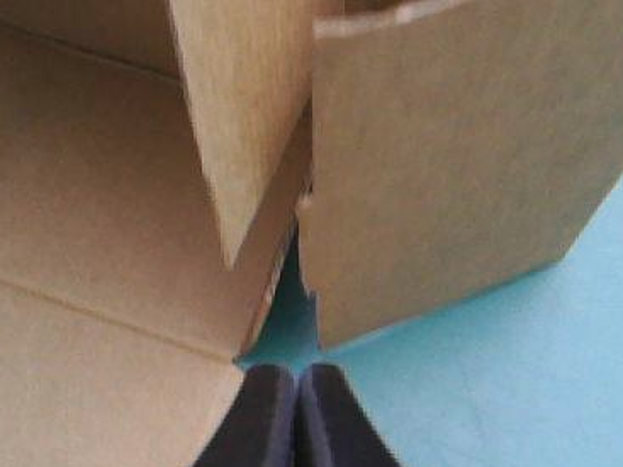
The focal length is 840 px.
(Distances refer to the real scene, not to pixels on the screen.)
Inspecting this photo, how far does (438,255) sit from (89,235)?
0.142 m

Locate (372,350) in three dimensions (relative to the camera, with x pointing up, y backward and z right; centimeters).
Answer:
(-4.2, -30.6, 2.2)

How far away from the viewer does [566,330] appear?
30.6 centimetres

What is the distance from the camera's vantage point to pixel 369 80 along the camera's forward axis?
0.157 metres

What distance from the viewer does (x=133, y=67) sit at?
0.344m

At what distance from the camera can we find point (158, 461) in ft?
0.971

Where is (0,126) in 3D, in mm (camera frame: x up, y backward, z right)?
(44, -340, -127)

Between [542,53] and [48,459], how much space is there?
0.725ft

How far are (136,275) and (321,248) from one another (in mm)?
121

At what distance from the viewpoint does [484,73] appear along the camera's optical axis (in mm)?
171

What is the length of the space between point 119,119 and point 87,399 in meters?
0.112

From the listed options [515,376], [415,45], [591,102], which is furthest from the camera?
[515,376]

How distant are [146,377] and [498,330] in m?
0.128

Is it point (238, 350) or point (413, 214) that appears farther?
point (238, 350)

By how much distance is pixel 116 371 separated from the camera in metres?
0.306

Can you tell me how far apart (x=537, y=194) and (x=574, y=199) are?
23 mm

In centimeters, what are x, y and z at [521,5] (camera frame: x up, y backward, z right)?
(4.2, -15.4, 3.8)

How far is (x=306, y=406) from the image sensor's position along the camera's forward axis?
0.104m

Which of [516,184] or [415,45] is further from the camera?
[516,184]

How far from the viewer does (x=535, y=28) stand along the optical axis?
0.534 ft

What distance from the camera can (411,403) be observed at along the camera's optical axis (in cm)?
30.0

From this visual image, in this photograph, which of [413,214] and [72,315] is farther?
[72,315]

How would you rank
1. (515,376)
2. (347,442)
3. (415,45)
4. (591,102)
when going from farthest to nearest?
(515,376) → (591,102) → (415,45) → (347,442)
